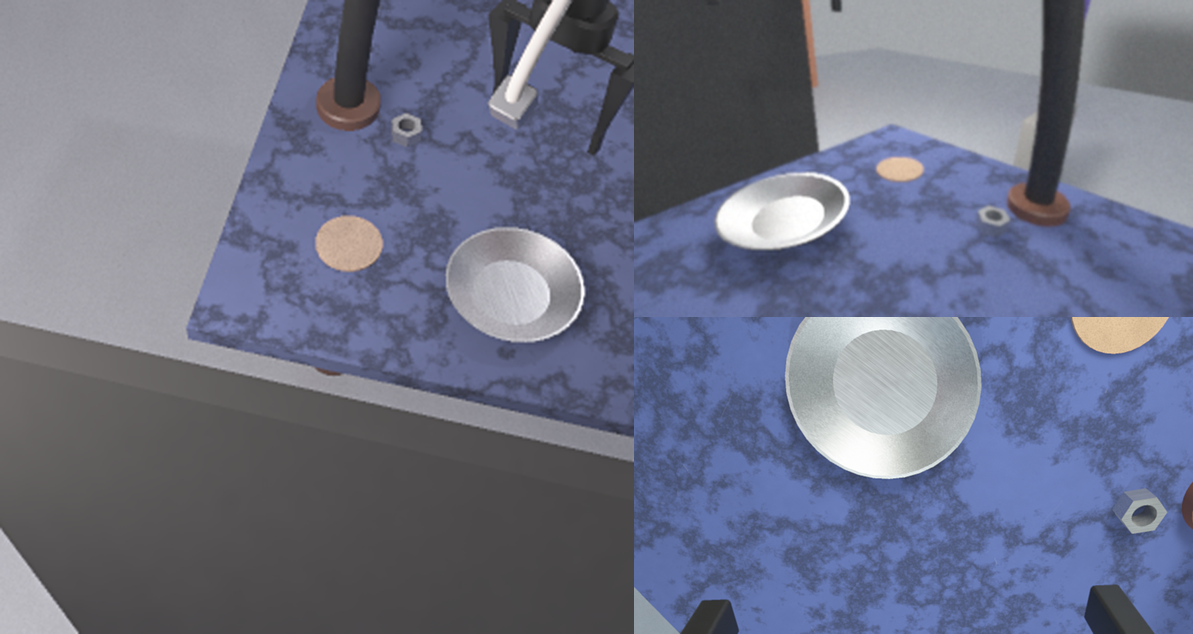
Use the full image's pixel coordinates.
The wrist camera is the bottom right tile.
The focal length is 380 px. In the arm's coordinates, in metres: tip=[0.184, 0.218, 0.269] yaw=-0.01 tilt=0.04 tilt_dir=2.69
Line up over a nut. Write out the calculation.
Nut: at (1144, 517)
Spot straight below the gripper: (916, 401)
Error right in the picture ≈ 0.235 m
Error up in the picture ≈ -0.125 m
Picture right, in the arm's axes = (cos(yaw), sin(yaw)) = (cos(-0.01), sin(-0.01)) = (1.000, -0.010)
Picture up, in the arm's axes = (-sin(yaw), cos(yaw)) = (0.010, 1.000)
Move = error right * picture right + error up * picture up = 0.235 * (1.000, -0.010) + (-0.125) * (0.010, 1.000) = (0.234, -0.127) m
Goal = tip + move = (0.184, 0.218) + (0.234, -0.127) = (0.418, 0.091) m
Length of the move = sqrt(0.234^2 + (-0.127)^2) = 0.266 m
Lined up before moving (within 0.02 m)? 0.266 >= 0.02, so no
